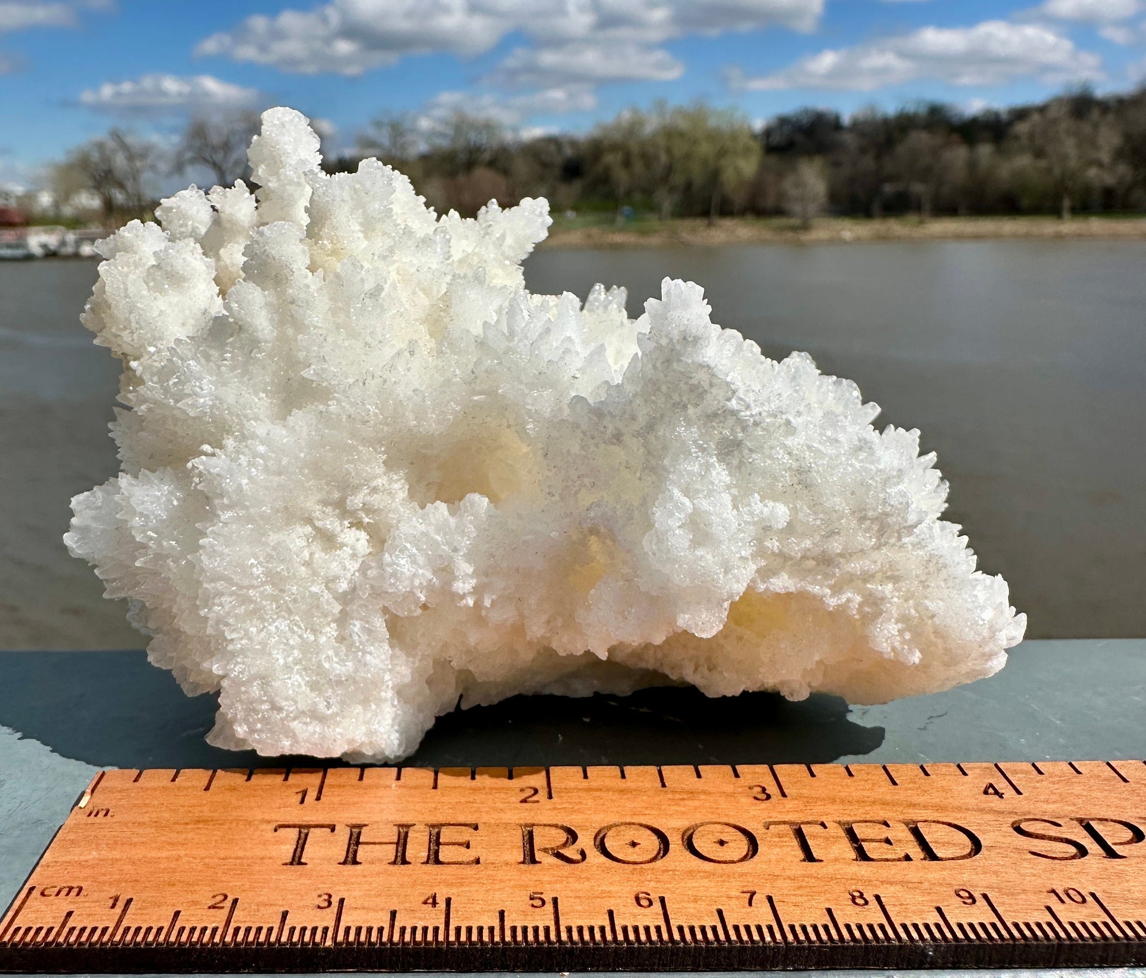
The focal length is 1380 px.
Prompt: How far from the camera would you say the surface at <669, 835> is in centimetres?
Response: 14.6cm

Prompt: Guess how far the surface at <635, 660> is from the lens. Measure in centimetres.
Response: 17.8cm

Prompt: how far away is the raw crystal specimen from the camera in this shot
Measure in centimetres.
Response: 17.2cm

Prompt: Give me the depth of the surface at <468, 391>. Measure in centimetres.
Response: 16.2cm

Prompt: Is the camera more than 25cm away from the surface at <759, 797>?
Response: no

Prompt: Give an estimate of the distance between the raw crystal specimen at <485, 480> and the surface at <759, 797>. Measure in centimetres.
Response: 5.1cm

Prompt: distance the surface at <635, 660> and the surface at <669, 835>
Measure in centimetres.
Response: 3.5cm

